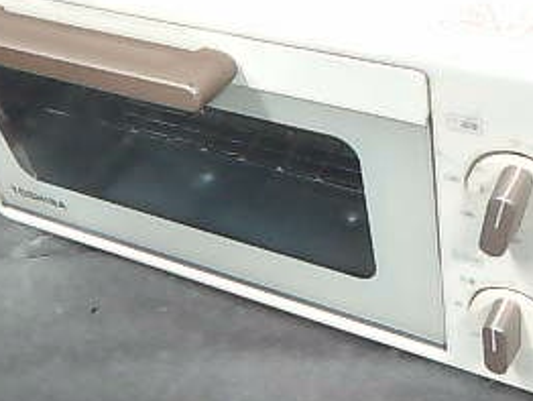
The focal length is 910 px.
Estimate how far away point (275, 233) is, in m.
0.449
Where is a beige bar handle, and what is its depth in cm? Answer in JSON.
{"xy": [171, 76], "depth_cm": 35.1}
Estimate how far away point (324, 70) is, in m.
0.336
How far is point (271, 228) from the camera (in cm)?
44.7
